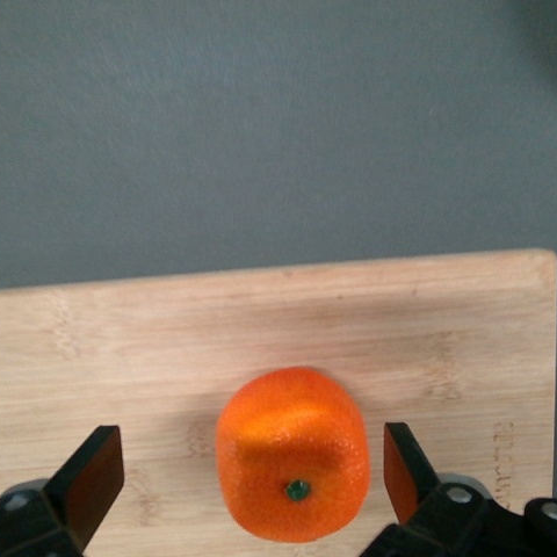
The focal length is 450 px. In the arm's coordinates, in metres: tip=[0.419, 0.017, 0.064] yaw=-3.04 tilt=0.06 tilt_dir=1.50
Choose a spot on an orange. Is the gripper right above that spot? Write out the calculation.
Orange: at (291, 441)
Going straight down, the gripper lands at: (256, 439)
Error right in the picture: about 0.013 m
Error up in the picture: about 0.000 m
Picture right, in the arm's axes = (cos(yaw), sin(yaw)) = (cos(-3.04), sin(-3.04)) = (-0.995, -0.101)
Picture up, in the arm's axes = (-sin(yaw), cos(yaw)) = (0.101, -0.995)
Move = error right * picture right + error up * picture up = 0.013 * (-0.995, -0.101) + 0.000 * (0.101, -0.995) = (-0.013, -0.001) m
Goal = tip + move = (0.419, 0.017) + (-0.013, -0.001) = (0.406, 0.016) m
Length of the move = sqrt((-0.013)^2 + (-0.001)^2) = 0.013 m
Lined up (within 0.02 m)? 0.013 < 0.02, so yes
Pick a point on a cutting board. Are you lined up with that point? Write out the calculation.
Cutting board: at (438, 342)
Going straight down, the gripper lands at: (256, 439)
Error right in the picture: about 0.085 m
Error up in the picture: about 0.025 m
Picture right, in the arm's axes = (cos(yaw), sin(yaw)) = (cos(-3.04), sin(-3.04)) = (-0.995, -0.101)
Picture up, in the arm's axes = (-sin(yaw), cos(yaw)) = (0.101, -0.995)
Move = error right * picture right + error up * picture up = 0.085 * (-0.995, -0.101) + 0.025 * (0.101, -0.995) = (-0.082, -0.033) m
Goal = tip + move = (0.419, 0.017) + (-0.082, -0.033) = (0.337, -0.016) m
Length of the move = sqrt((-0.082)^2 + (-0.033)^2) = 0.088 m
Lined up (within 0.02 m)? 0.088 >= 0.02, so no
